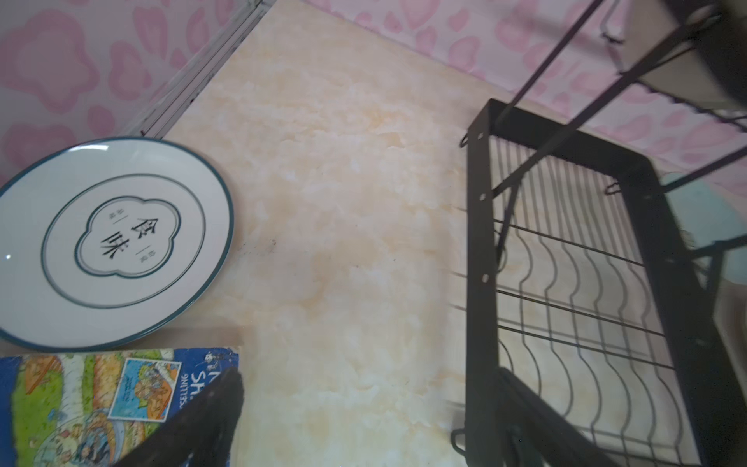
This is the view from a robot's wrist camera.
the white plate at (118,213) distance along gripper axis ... 0.188 meters
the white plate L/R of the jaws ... left
